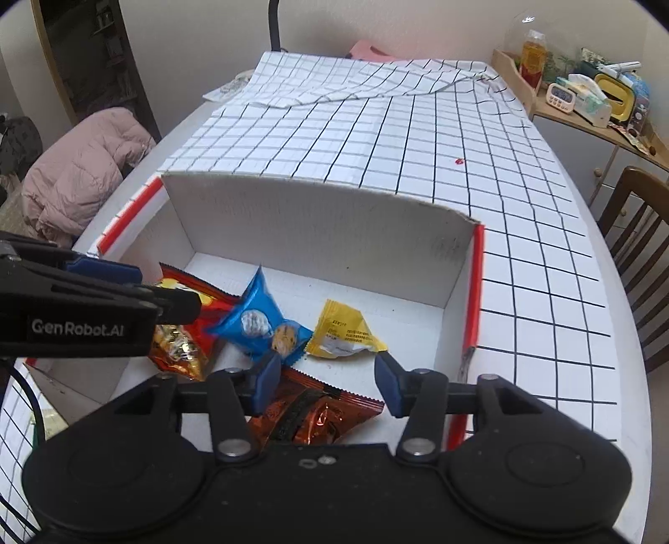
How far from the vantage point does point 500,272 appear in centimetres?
29.3

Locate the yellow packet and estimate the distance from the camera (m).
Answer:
(345,333), 0.229 m

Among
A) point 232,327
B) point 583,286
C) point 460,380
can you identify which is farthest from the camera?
point 583,286

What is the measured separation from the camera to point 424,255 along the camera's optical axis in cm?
23.1

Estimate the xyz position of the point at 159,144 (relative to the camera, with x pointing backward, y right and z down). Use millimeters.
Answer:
(-531, -352, -291)

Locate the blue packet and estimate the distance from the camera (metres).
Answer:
(261,320), 0.219 metres

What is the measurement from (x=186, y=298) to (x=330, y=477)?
134mm

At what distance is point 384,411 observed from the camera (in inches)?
8.87

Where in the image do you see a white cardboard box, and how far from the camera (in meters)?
(318,226), 0.246 meters

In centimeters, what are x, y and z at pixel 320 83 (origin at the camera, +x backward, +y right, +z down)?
(-63.1, -2.2, -47.9)

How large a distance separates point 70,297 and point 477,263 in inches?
7.68

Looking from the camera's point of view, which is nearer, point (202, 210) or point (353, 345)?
point (353, 345)

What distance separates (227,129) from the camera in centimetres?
52.3

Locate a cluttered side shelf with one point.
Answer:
(594, 96)

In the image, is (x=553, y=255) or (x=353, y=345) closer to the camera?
(x=353, y=345)

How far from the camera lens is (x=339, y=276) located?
11.28 inches

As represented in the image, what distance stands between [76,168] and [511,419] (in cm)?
111.5

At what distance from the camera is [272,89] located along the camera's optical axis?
0.63 metres

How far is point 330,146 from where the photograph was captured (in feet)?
1.48

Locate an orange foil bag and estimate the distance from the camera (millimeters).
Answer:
[318, 419], 178 millimeters

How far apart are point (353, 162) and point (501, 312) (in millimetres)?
284

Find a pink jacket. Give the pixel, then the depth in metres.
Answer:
(80, 168), 0.684 metres

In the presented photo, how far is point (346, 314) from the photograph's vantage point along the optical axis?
227mm
